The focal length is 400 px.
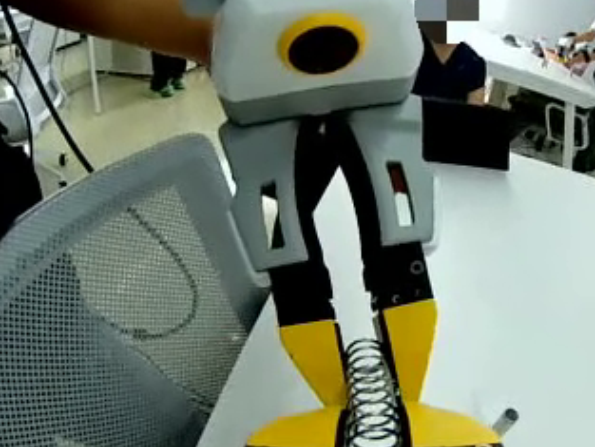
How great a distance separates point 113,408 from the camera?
0.255m

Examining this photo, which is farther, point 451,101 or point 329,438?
point 451,101

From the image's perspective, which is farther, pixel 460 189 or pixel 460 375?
pixel 460 189

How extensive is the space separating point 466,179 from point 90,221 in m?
0.558

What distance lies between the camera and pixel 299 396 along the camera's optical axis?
294 millimetres

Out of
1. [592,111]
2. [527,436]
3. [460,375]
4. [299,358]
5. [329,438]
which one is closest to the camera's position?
[329,438]

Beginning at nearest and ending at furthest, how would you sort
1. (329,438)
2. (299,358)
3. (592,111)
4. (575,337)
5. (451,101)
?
(329,438)
(299,358)
(575,337)
(451,101)
(592,111)

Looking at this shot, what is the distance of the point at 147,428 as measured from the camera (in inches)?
10.88

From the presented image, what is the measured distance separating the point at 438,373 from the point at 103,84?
12.850ft

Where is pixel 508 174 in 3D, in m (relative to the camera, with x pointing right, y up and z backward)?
(0.378, 0.091, -0.650)

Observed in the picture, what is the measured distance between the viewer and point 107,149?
7.557 feet

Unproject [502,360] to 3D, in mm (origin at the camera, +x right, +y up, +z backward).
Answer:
(186, -130, -323)

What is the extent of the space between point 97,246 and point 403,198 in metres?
0.216

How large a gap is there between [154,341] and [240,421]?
91mm

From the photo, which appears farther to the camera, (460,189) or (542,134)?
(542,134)

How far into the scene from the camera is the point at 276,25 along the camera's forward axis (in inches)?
4.26

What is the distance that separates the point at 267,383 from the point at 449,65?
1.149m

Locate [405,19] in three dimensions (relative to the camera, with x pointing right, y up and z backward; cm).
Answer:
(3.2, 6.5, -11.2)

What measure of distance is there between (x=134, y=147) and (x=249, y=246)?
246.8cm

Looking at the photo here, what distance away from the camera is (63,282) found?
0.237 metres

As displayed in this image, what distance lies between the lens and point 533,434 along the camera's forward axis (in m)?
0.256

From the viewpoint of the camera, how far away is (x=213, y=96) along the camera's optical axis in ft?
10.390

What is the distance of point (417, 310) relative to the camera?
0.139 m
